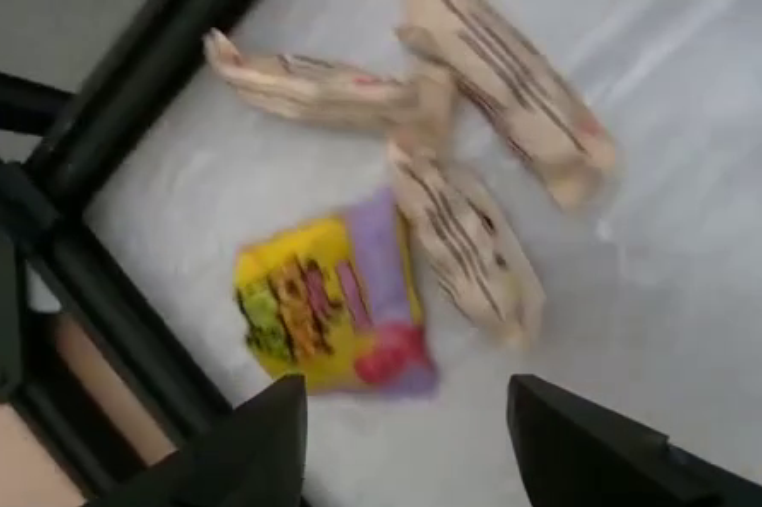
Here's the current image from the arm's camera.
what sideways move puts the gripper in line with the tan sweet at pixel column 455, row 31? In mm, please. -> Around 17 millimetres to the right.
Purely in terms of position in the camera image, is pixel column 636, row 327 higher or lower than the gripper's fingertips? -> Pixel column 636, row 327 is higher in the camera image.
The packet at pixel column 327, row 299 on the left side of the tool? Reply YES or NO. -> YES
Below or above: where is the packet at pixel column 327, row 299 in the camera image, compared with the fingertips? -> The packet at pixel column 327, row 299 appears above the fingertips in the camera image.
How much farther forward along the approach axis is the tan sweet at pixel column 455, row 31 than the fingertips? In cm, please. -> Something like 7.9 centimetres.
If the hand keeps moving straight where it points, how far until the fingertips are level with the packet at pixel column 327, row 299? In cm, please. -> 7.2 centimetres ahead.
